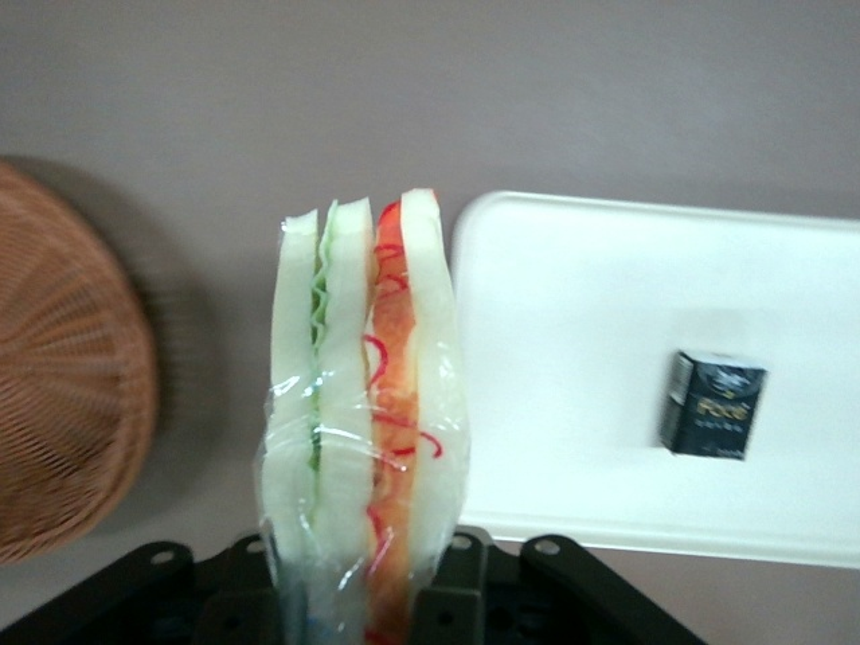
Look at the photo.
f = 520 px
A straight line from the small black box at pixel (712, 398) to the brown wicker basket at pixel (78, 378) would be 458 mm long.
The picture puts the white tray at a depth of 378 mm.
